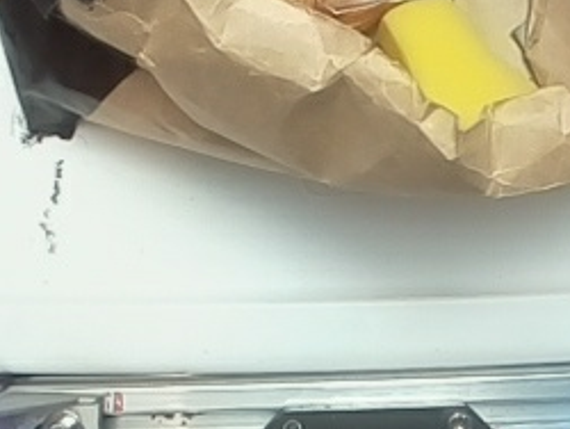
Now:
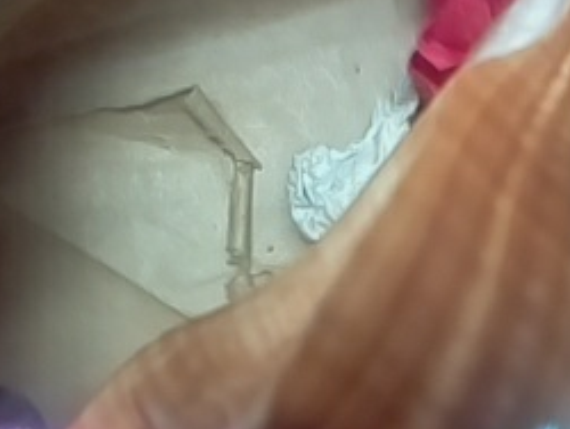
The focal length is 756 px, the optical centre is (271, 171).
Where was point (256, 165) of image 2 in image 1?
out of view
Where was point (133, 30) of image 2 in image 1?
out of view
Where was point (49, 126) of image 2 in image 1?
out of view
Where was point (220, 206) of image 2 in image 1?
out of view
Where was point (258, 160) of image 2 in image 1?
out of view
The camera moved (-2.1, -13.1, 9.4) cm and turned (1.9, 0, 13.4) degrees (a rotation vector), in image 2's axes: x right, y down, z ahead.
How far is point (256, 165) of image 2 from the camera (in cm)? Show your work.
Match in image 1: out of view, so can't triangulate
Estimated depth ≈ 20.9 cm
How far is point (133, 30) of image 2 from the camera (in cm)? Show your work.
Match in image 1: out of view, so can't triangulate
Estimated depth ≈ 20.6 cm
